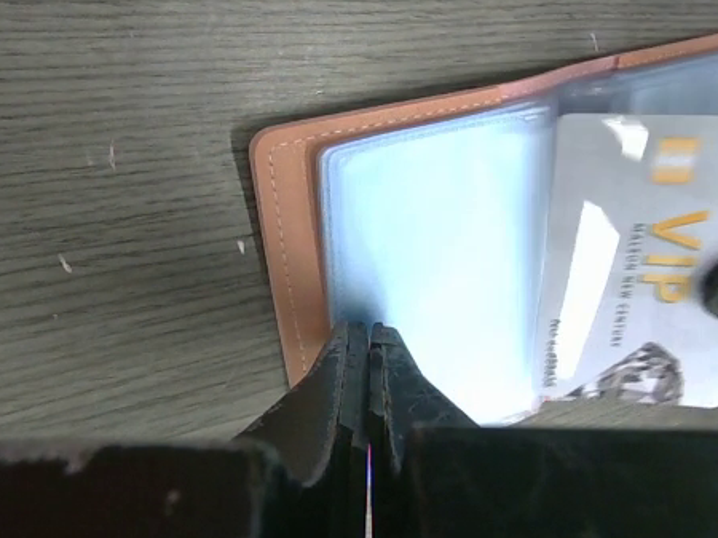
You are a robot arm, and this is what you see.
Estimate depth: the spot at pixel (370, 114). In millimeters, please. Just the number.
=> 134
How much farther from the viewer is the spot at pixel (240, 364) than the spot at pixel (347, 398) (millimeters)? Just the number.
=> 47
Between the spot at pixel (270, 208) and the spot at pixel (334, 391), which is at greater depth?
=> spot at pixel (270, 208)
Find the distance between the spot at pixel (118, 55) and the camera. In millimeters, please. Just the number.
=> 112
